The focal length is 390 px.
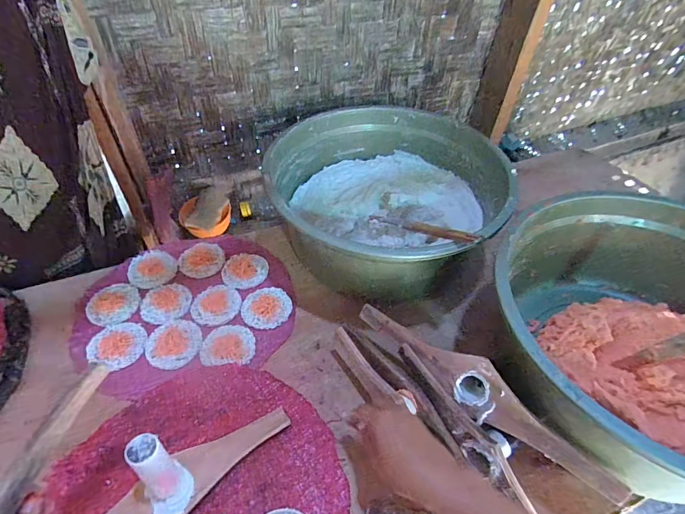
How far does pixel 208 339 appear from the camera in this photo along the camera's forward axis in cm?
60.2

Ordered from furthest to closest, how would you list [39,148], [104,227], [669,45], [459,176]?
[669,45] → [459,176] → [104,227] → [39,148]

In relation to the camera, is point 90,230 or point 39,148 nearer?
point 39,148

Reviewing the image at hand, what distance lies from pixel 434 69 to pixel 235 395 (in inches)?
31.98

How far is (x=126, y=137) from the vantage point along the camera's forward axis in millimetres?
680

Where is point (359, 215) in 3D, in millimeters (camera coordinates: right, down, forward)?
(31, -77, 726)

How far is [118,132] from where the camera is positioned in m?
0.666

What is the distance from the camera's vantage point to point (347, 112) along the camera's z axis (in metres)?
0.777

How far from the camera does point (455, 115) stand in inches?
40.39

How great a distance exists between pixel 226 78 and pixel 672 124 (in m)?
1.349

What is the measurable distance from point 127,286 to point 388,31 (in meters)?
0.710

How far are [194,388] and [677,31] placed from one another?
4.785ft

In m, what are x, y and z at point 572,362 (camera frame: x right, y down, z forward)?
(0.309, 0.141, 0.527)

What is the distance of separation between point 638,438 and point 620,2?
3.411ft

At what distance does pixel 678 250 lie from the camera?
1.976ft

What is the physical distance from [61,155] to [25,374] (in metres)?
0.325

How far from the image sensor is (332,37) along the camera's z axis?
0.776m

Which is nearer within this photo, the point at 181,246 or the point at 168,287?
the point at 168,287

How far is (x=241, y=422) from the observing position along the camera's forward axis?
521 mm

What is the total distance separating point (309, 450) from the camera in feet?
1.634

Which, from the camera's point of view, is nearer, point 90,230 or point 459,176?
point 90,230

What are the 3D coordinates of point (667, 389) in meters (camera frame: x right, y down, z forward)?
(0.385, 0.157, 0.464)

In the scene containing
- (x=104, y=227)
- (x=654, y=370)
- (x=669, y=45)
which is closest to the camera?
(x=654, y=370)
